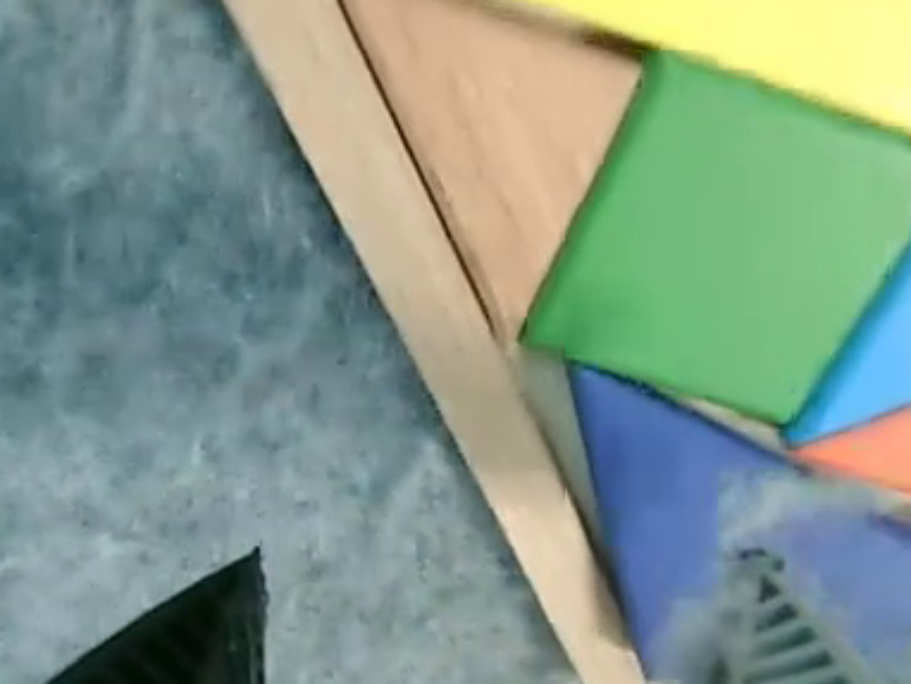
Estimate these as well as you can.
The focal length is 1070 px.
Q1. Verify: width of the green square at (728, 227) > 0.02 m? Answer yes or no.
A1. yes

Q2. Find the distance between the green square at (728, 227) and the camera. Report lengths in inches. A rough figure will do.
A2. I'd say 5 in.

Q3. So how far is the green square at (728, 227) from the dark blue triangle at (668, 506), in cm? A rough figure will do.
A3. approx 3 cm

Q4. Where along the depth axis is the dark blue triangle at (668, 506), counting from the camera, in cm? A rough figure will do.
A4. I'd estimate 13 cm.

